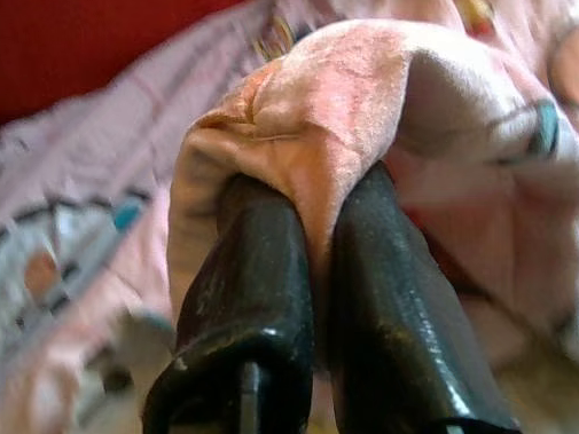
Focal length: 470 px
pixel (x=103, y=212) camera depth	401 mm
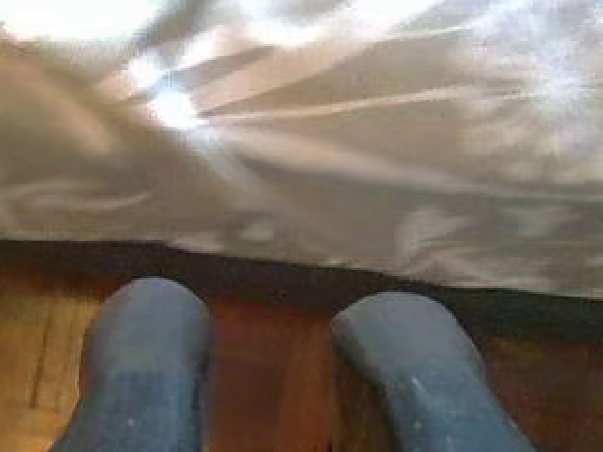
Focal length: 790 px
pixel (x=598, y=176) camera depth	311 mm
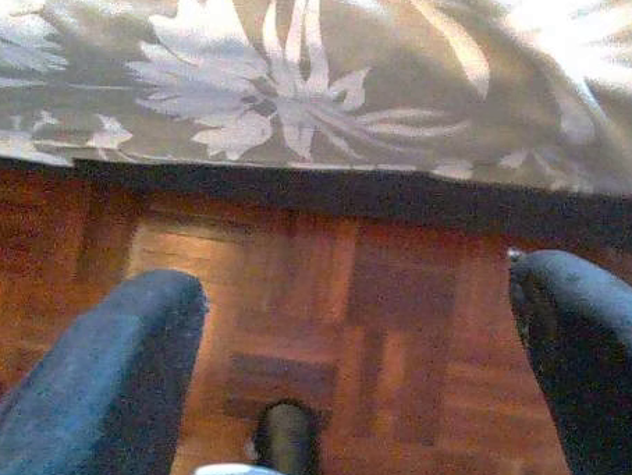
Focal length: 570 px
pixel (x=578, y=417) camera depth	76 mm
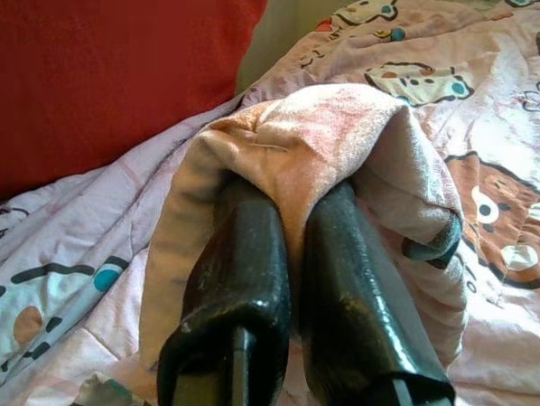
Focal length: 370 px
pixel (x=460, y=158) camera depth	561 mm
